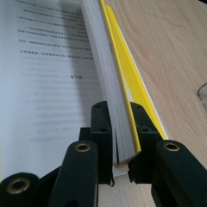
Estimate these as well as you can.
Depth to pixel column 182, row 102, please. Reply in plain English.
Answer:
In this image, the depth of pixel column 182, row 102 is roughly 0.245m.
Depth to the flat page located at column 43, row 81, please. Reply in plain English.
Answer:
In this image, the depth of the flat page located at column 43, row 81 is roughly 0.171m.
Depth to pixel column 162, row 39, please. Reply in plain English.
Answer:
In this image, the depth of pixel column 162, row 39 is roughly 0.309m.
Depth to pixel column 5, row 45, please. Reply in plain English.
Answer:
In this image, the depth of pixel column 5, row 45 is roughly 0.174m.
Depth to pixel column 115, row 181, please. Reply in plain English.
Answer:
In this image, the depth of pixel column 115, row 181 is roughly 0.153m.
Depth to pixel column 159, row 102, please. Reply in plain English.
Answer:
In this image, the depth of pixel column 159, row 102 is roughly 0.225m.
